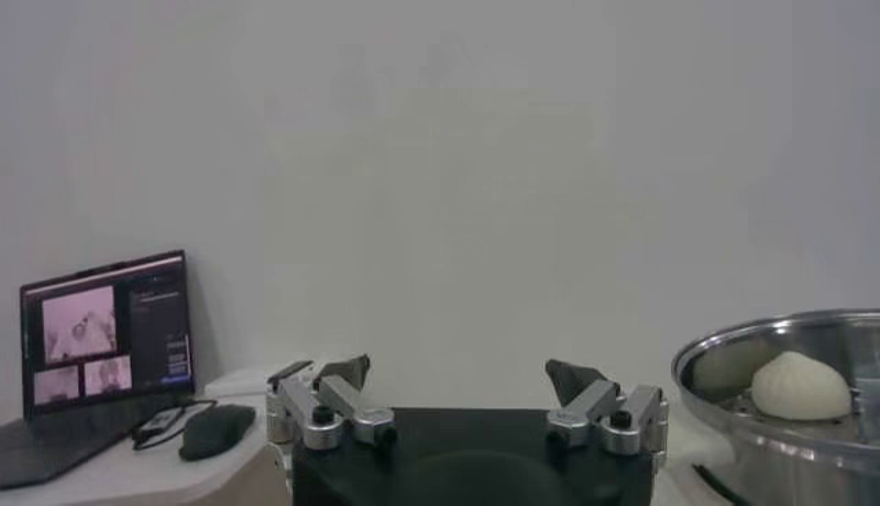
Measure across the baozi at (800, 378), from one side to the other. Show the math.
Real span ~ 6.3 cm
Edge pixels: (800, 354), (800, 420)
Span in pixels = 420 - 354 = 66 px
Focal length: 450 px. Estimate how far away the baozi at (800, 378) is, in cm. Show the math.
Distance from the camera = focal length * real span / span in pixels = 450 * 6.3 / 66 = 43.0 cm
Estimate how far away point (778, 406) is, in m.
0.44
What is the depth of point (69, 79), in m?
0.85
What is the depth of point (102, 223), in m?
0.85
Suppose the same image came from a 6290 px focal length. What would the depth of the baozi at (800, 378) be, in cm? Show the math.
Distance from the camera = focal length * real span / span in pixels = 6290 * 6.3 / 66 = 600.4 cm
